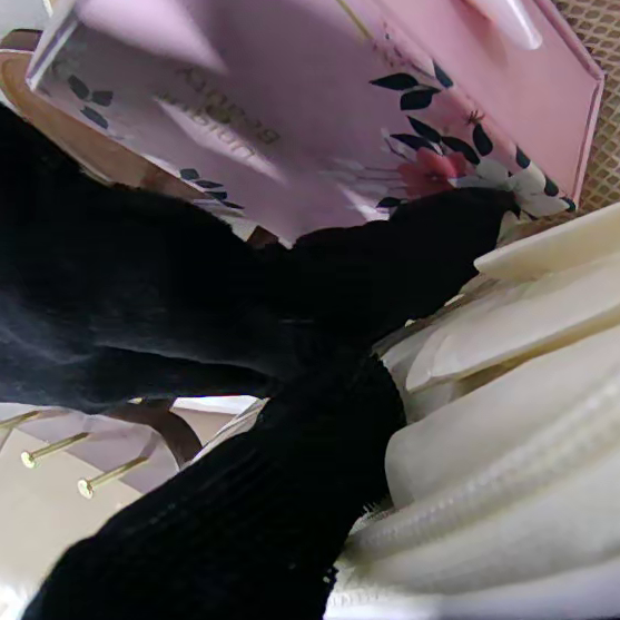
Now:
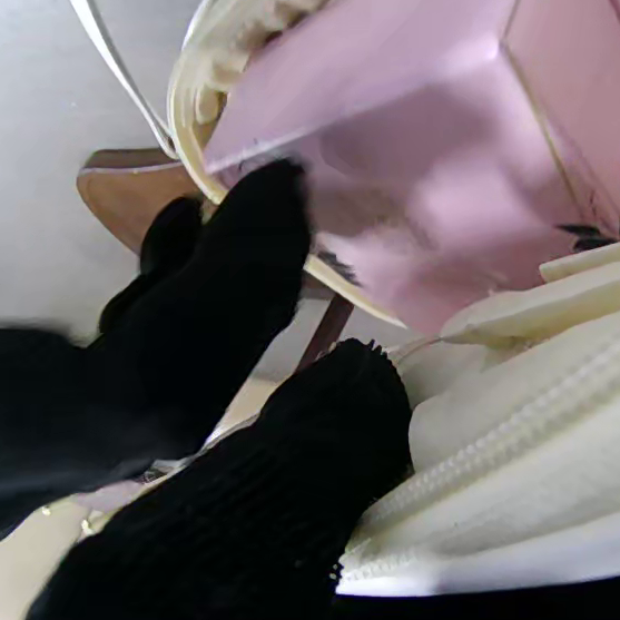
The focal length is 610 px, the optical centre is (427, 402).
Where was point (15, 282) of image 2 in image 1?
out of view
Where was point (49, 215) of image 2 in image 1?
out of view
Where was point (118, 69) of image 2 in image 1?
out of view
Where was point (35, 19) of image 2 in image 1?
out of view
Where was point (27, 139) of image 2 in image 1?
out of view
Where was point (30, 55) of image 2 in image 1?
out of view
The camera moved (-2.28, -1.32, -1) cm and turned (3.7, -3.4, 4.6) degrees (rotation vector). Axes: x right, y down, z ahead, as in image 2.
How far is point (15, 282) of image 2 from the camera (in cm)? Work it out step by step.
In image 1: out of view, so can't triangulate
Estimated depth ≈ 69.6 cm
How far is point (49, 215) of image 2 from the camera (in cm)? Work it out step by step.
In image 1: out of view, so can't triangulate
Estimated depth ≈ 49.5 cm
